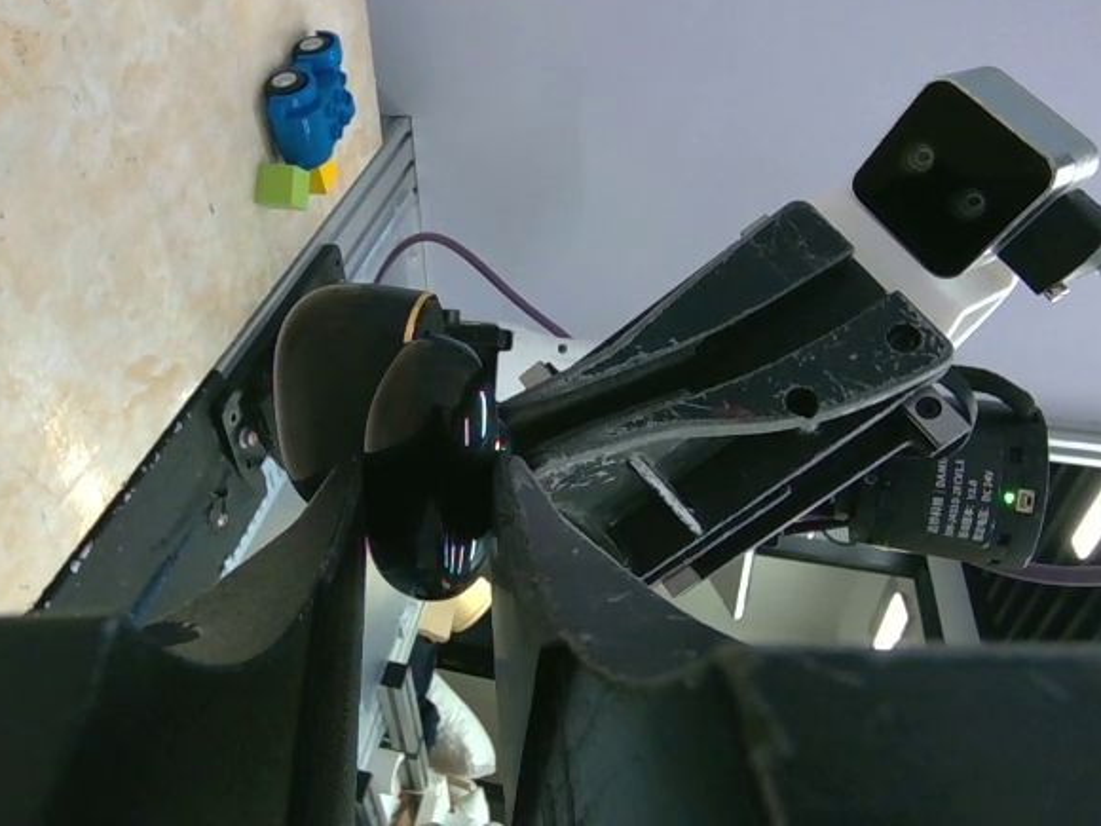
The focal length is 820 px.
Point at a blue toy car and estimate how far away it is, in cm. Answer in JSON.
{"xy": [304, 90], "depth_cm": 51.4}
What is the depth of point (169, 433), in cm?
46.1
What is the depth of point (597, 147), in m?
0.754
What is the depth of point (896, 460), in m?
0.267
